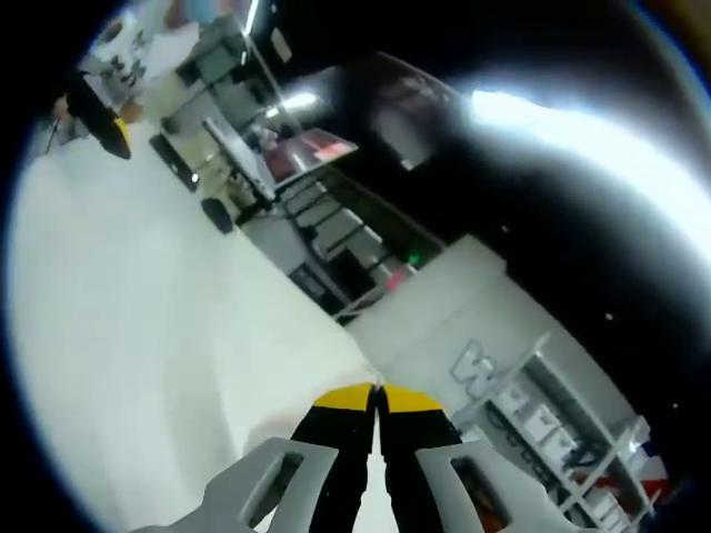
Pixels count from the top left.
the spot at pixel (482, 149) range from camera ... 2317 mm
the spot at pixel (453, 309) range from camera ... 3041 mm
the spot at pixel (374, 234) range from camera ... 4466 mm
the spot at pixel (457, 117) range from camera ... 543 mm
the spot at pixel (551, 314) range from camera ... 2646 mm
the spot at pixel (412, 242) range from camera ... 4183 mm
